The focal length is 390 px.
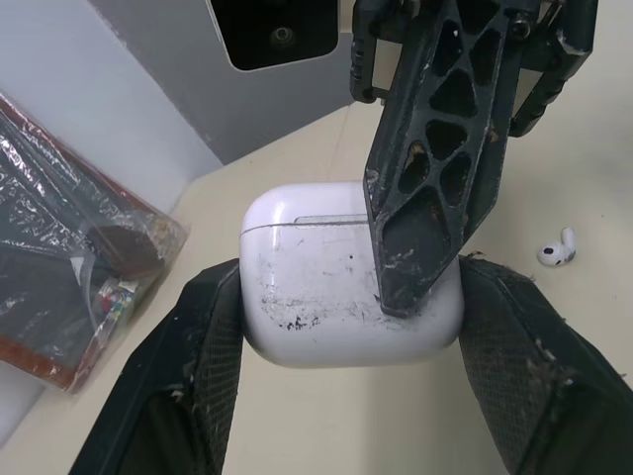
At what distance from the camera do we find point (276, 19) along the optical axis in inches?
4.96

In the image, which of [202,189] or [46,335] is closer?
[46,335]

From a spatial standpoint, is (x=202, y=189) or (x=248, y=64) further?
(x=202, y=189)

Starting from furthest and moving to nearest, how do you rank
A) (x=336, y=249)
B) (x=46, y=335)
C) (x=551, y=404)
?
1. (x=46, y=335)
2. (x=336, y=249)
3. (x=551, y=404)

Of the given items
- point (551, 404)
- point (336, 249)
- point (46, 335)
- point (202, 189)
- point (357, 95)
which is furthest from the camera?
point (202, 189)

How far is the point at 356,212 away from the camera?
8.8 cm

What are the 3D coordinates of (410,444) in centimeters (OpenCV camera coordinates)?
(4.7, 10.3, 19.5)

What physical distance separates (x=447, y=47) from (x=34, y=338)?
0.511m

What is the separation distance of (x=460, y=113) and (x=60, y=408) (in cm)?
53.0

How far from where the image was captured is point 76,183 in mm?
521

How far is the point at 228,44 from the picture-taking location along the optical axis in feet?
0.426

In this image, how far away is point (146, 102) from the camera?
2.577ft

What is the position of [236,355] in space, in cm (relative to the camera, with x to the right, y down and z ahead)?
(-1.7, 2.5, 8.4)

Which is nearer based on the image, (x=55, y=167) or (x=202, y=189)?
(x=55, y=167)

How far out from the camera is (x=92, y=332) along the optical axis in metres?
0.466

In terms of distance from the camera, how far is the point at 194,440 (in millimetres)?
62

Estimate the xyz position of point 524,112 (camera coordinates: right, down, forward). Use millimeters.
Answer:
(66, -40, 124)

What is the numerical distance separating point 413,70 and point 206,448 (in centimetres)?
8.3

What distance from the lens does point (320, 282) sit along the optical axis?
0.273 feet

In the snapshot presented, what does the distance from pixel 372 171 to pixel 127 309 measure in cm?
48.9

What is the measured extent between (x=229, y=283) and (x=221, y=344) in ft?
0.052

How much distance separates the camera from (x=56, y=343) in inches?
17.42

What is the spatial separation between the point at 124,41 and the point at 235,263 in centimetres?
87.9
